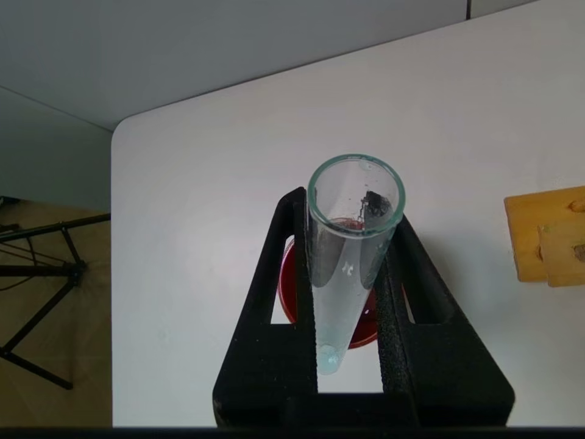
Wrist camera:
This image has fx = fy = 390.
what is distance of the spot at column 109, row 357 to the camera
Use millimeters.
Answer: 1417mm
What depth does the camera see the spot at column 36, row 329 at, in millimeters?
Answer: 1579mm
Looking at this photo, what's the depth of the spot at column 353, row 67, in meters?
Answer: 0.367m
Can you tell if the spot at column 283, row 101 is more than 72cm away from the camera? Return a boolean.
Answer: false
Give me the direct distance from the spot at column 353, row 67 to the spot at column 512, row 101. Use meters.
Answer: 0.141m
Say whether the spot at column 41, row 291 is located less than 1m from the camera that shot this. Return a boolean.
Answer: false
